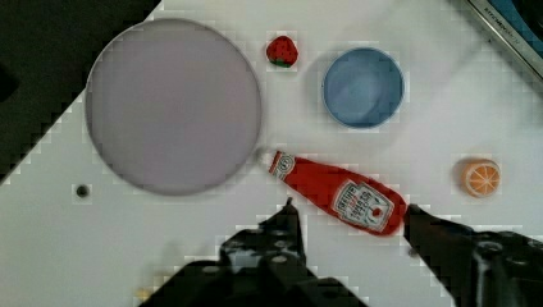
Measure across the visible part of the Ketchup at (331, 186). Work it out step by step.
Real size ≈ 5.8 cm
Edges: (321, 208), (341, 169)
Apparent size = sqrt((341 - 321)^2 + (208 - 169)^2) = 44 px
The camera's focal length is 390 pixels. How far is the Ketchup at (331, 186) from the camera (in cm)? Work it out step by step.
Depth = focal length * real size / apparent size = 390 * 5.8 / 44 = 51.4 cm
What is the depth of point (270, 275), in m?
0.101
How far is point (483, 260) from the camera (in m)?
0.119
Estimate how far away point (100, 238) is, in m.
0.548
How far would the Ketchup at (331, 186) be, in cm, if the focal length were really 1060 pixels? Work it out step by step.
Depth = focal length * real size / apparent size = 1060 * 5.8 / 44 = 139.7 cm
